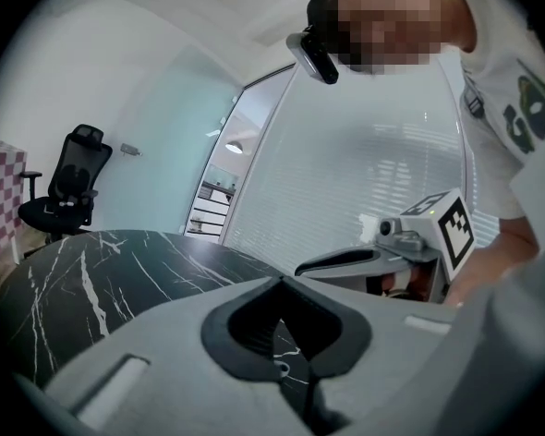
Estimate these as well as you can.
Prompt: Which one is more distant from the lens: the spot at 275,169 or the spot at 196,193?
Response: The spot at 196,193 is more distant.

Prompt: What distance is there between the spot at 201,288 and the spot at 246,134 (inches)?
Response: Estimated: 95.8 inches.

Prompt: is the camera less than 15 inches away from the spot at 315,116
Response: no

Prompt: What's the camera's distance to the spot at 292,129 (inches)?
Response: 29.0 inches, roughly.

